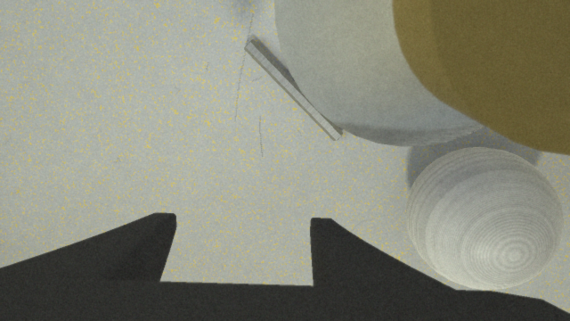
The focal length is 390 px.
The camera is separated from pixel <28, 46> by 19.8 centimeters.
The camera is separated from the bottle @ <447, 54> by 3.2 centimeters.
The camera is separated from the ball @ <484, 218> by 15.5 centimeters.
